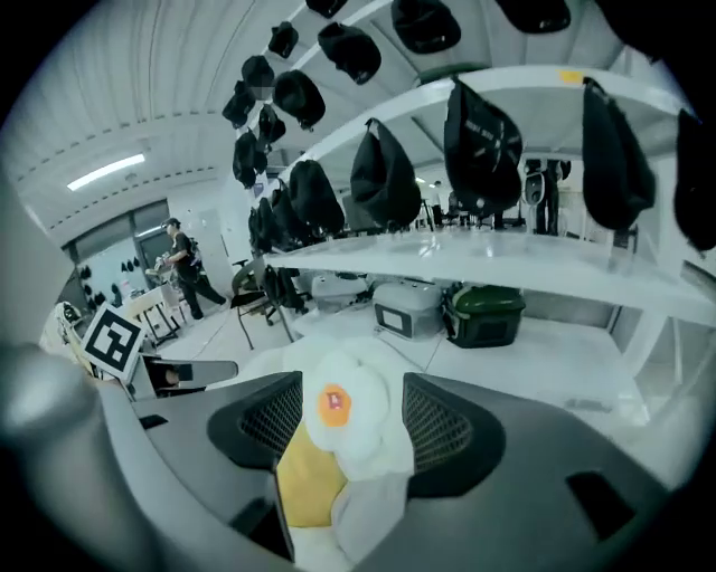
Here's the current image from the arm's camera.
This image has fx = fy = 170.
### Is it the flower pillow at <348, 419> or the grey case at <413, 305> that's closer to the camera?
The flower pillow.

